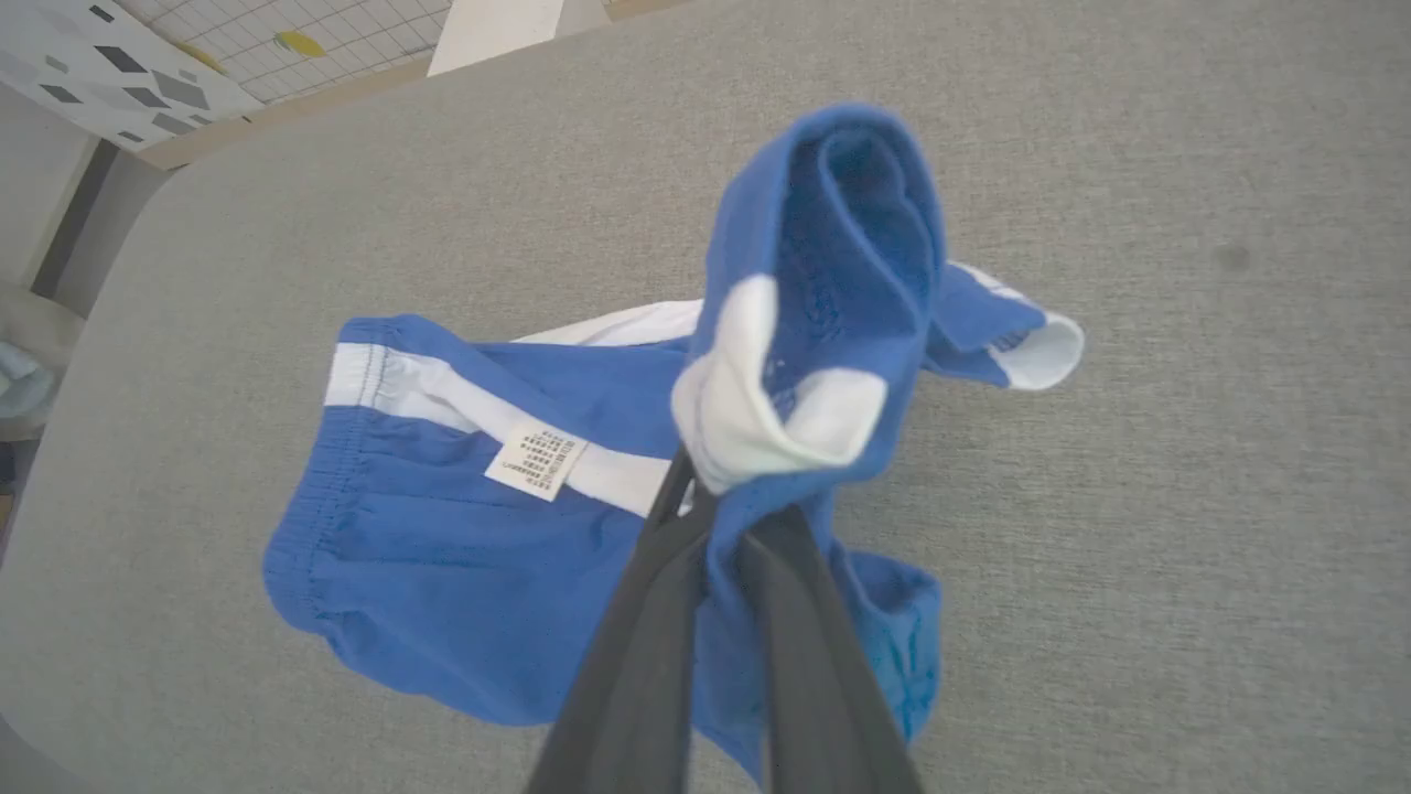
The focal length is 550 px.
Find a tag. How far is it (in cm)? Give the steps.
Location: (541, 450)
Edge pixels: (502, 445), (568, 472)
Span in pixels = √((568 − 502)² + (472 − 445)²) = 71 px
Actual span ≈ 2.5 cm
Distance = focal length × actual span / span in pixels = 550 × 2.5 / 71 = 19.4 cm
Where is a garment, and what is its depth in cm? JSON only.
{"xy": [448, 575], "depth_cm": 18.1}
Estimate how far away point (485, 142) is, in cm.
31.7
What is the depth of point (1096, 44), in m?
0.214
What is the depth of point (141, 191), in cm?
135.2
